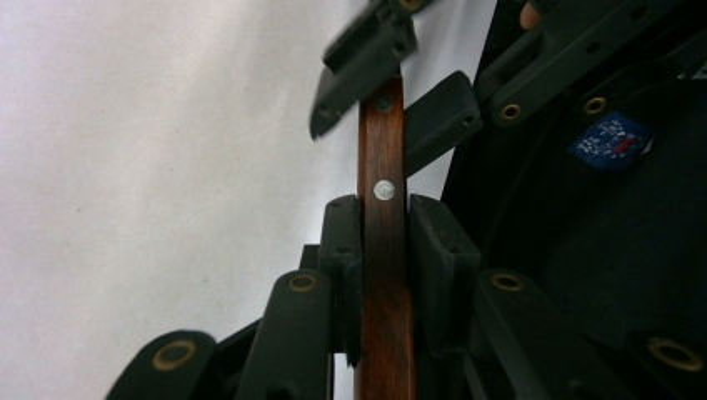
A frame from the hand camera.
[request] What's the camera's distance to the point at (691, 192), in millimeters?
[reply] 187 mm
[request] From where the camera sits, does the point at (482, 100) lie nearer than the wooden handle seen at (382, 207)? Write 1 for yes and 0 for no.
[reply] 0
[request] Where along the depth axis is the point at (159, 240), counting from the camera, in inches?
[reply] 5.8 in
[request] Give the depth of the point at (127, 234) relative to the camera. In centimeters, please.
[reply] 14.6 cm
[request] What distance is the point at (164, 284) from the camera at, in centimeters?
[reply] 14.8 cm
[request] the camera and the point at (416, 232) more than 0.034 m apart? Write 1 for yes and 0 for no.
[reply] 1
